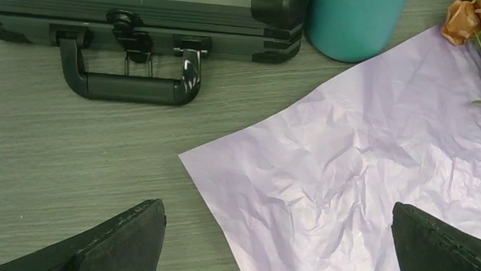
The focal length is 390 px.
> Should the robot move its gripper left or right to line up with the crinkled lilac wrapping paper seen at column 386, row 139? Return JSON.
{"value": "right"}
> Which way must the black hard-shell carrying case seen at column 195, row 1 move to reach the crinkled lilac wrapping paper seen at column 386, row 139, left or right? Return JSON.
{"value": "right"}
> Compared to the black hard-shell carrying case seen at column 195, row 1, which way vertically is the crinkled lilac wrapping paper seen at column 386, row 139 in the image, down or up? Return JSON.
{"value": "down"}
